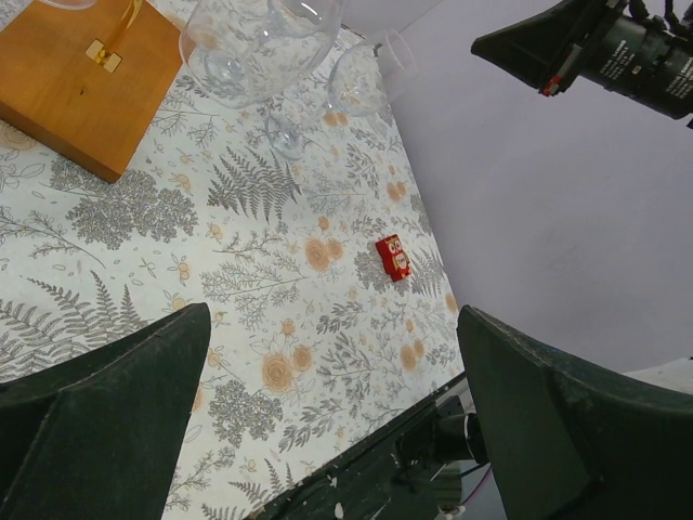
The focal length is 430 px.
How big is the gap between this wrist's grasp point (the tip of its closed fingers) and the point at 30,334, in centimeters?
25.9

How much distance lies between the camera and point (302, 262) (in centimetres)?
53.0

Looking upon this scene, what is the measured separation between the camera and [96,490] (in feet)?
0.264

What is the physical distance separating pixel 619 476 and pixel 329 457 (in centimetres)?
44.0

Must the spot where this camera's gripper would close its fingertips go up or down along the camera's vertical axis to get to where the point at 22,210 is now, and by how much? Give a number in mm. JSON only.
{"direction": "up", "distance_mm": 58}

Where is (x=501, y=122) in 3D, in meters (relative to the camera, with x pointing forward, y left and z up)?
(0.812, -0.315, 0.271)

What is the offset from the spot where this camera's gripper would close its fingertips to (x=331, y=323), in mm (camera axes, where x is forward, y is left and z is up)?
(387, 6, -57)

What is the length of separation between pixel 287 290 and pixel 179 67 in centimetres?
26.9

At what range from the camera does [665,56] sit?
35.9 cm

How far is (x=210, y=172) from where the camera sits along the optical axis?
463 mm

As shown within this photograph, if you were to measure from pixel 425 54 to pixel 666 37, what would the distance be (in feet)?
2.026

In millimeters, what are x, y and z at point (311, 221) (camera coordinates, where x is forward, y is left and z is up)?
(570, 36, 57)

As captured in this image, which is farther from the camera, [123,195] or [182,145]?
[182,145]

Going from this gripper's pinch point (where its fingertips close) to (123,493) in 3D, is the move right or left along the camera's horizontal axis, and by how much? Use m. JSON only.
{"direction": "left", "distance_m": 0.045}

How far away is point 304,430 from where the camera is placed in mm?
450

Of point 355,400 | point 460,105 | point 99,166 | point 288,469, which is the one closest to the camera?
point 99,166

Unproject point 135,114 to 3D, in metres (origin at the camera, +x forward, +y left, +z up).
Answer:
(0.390, 0.187, 0.139)

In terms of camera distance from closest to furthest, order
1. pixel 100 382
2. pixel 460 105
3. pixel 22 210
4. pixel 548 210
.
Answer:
1. pixel 100 382
2. pixel 22 210
3. pixel 548 210
4. pixel 460 105

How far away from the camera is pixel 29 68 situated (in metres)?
0.329

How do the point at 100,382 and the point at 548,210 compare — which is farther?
the point at 548,210

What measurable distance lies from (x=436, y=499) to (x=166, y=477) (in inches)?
22.57

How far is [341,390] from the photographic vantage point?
51.1 cm

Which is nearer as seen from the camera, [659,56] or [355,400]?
[659,56]

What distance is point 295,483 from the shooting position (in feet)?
1.376

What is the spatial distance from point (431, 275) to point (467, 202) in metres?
0.185

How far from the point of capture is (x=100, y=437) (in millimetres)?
81

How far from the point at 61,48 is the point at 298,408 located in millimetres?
400
